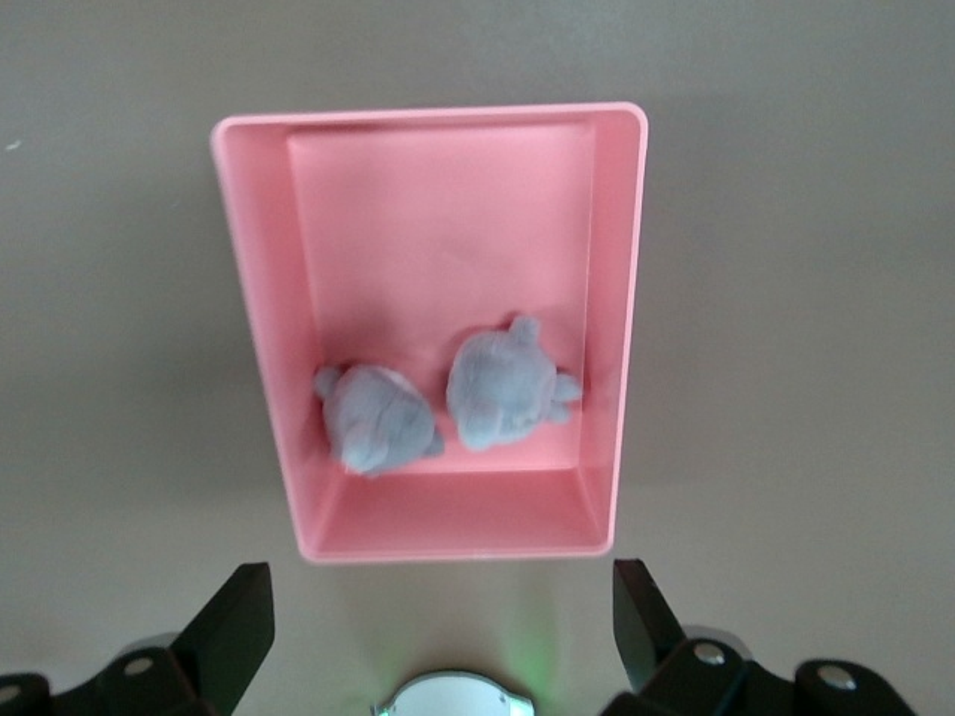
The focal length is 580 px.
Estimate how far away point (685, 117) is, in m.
0.401
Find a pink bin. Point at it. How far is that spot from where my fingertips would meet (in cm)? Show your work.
Where the fingertips would meet: at (442, 570), depth ≈ 16.4 cm
Pink bin: at (434, 224), depth ≈ 43.4 cm
Ahead = object depth - fingertip depth = 43.4 - 16.4 = 27.0 cm
Right of the fingertips ≈ -2.4 cm
Down from the fingertips ≈ -16.2 cm
Distance = √(ahead² + right² + down²) = √(27.0² + (-2.4)² + (-16.2)²) = 31.6 cm
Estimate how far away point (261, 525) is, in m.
0.558
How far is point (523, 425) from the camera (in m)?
0.435
